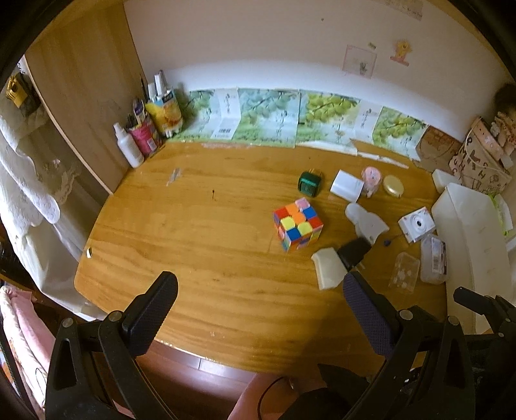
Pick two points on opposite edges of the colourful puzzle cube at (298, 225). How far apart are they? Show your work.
True size ≈ 6.6 cm
Edge pixels: (288, 204), (307, 244)
Size in the image = √((307 - 288)² + (244 - 204)²) = 44 px
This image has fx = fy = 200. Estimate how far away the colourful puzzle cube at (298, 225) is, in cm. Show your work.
Distance from the camera = focal length · true size / size in the image = 200 · 6.6 / 44 = 30.0 cm
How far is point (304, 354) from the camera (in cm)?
22.9
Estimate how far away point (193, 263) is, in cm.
30.7
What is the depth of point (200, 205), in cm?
36.4
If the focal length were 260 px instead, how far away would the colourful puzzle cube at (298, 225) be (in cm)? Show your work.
Distance from the camera = focal length · true size / size in the image = 260 · 6.6 / 44 = 39.0 cm
